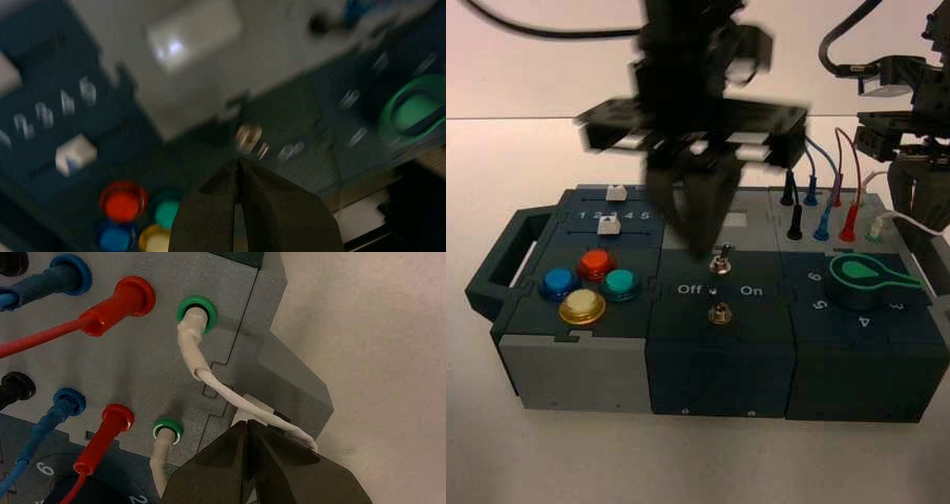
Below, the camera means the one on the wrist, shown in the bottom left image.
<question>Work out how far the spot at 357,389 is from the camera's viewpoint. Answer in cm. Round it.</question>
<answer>roughly 18 centimeters</answer>
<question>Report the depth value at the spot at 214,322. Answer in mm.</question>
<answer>roughly 103 millimeters</answer>
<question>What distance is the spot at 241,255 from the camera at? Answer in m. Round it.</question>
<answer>roughly 0.09 meters</answer>
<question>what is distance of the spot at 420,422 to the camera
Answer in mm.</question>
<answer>roughly 182 millimeters</answer>
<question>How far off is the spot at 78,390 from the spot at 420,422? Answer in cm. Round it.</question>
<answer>roughly 20 centimeters</answer>
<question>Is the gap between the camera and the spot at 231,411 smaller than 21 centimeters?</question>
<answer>yes</answer>
